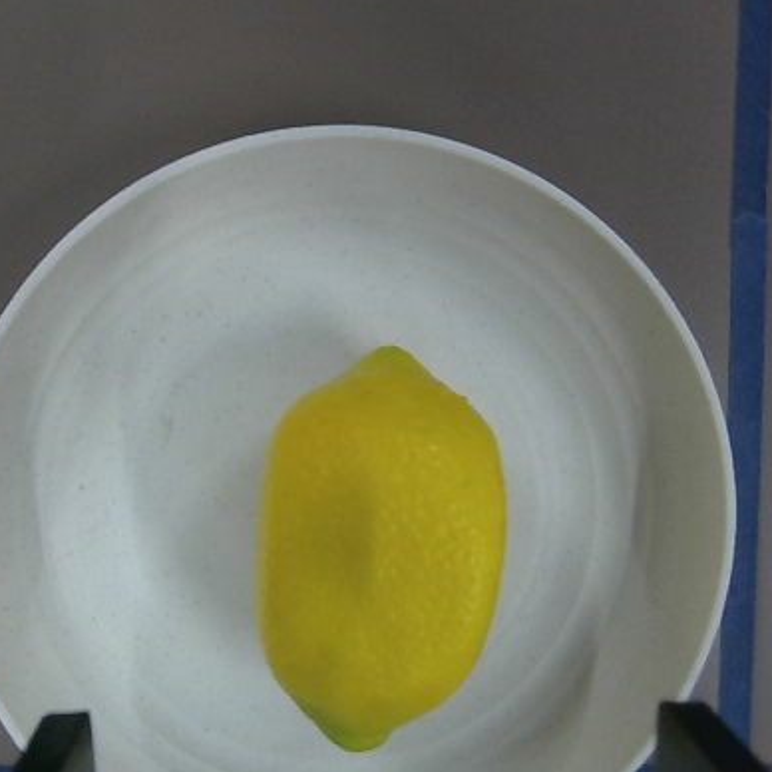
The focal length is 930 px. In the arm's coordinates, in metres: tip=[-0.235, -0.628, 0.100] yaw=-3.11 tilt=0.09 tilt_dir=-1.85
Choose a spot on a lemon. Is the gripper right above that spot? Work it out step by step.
Lemon: pixel (383, 494)
Going straight down, the gripper lands at: (351, 659)
Offset right in the picture ≈ 0.007 m
Offset up in the picture ≈ 0.035 m
Picture right, in the arm's axes = (cos(yaw), sin(yaw)) = (cos(-3.11), sin(-3.11)) = (-1.000, -0.032)
Picture up, in the arm's axes = (-sin(yaw), cos(yaw)) = (0.032, -1.000)
Move = offset right * picture right + offset up * picture up = 0.007 * (-1.000, -0.032) + 0.035 * (0.032, -1.000) = (-0.006, -0.035) m
Goal = tip + move = (-0.235, -0.628) + (-0.006, -0.035) = (-0.241, -0.663) m
Distance to move = sqrt((-0.006)^2 + (-0.035)^2) = 0.036 m
Lined up (within 0.02 m)? 0.036 >= 0.02, so no
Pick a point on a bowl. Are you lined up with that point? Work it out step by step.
Bowl: pixel (285, 253)
Going straight down, the gripper lands at: (351, 659)
Offset right in the picture ≈ -0.011 m
Offset up in the picture ≈ 0.092 m
Picture right, in the arm's axes = (cos(yaw), sin(yaw)) = (cos(-3.11), sin(-3.11)) = (-1.000, -0.032)
Picture up, in the arm's axes = (-sin(yaw), cos(yaw)) = (0.032, -1.000)
Move = offset right * picture right + offset up * picture up = -0.011 * (-1.000, -0.032) + 0.092 * (0.032, -1.000) = (0.014, -0.092) m
Goal = tip + move = (-0.235, -0.628) + (0.014, -0.092) = (-0.221, -0.720) m
Distance to move = sqrt(0.014^2 + (-0.092)^2) = 0.093 m
Lined up (within 0.02 m)? 0.093 >= 0.02, so no
